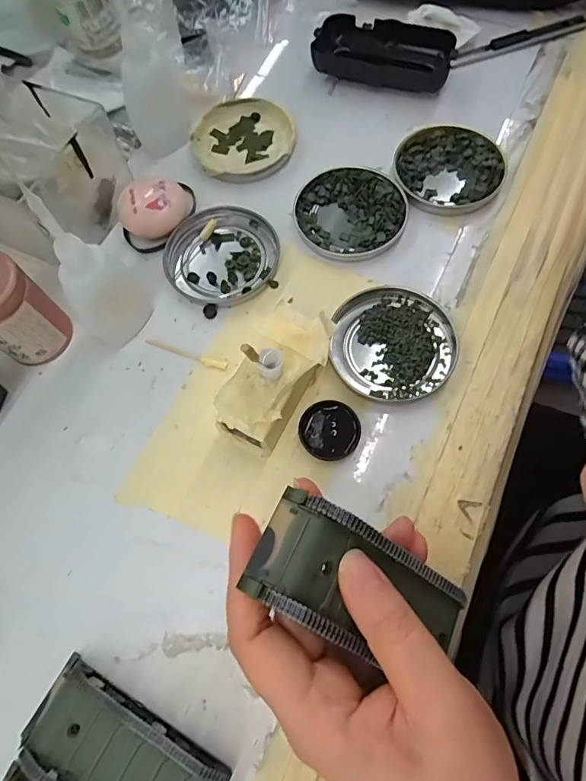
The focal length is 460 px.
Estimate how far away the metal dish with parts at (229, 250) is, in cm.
32.7
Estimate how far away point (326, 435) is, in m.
0.275
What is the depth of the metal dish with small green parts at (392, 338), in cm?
29.6
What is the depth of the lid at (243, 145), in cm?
36.5
